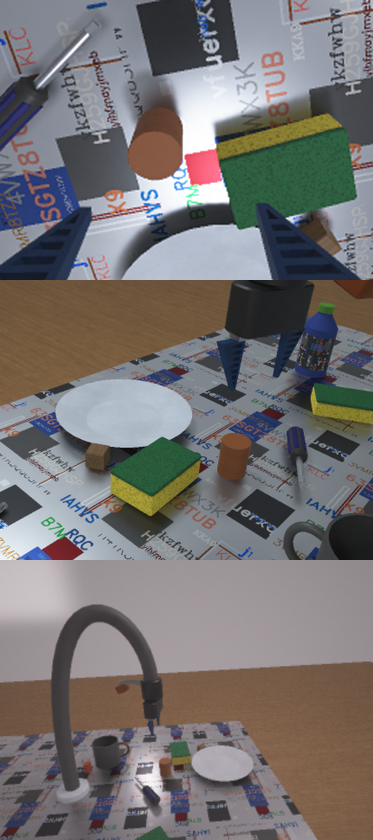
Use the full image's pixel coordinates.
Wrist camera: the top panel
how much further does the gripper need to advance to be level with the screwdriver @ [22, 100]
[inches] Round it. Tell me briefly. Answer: 5 inches more.
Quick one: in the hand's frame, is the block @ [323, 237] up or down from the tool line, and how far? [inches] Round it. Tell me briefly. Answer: About 5 inches down.
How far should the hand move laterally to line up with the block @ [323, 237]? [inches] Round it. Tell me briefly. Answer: Close to 5 inches right.
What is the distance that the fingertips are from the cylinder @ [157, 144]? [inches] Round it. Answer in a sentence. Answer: It's 4 inches.
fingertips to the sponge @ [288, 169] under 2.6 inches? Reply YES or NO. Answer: NO
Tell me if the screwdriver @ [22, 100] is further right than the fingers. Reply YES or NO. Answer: NO
